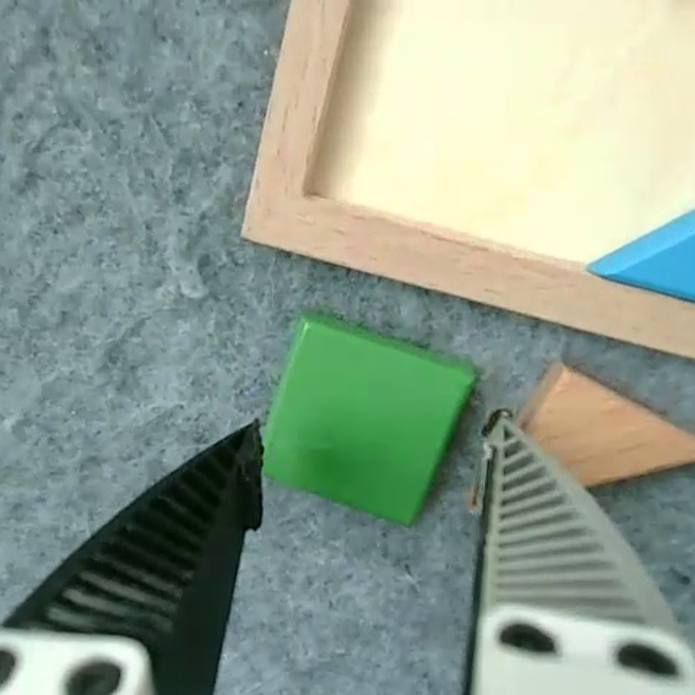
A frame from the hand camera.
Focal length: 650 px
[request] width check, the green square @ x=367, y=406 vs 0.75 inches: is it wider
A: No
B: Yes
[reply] B
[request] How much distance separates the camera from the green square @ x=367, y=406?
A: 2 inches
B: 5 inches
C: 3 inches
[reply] B
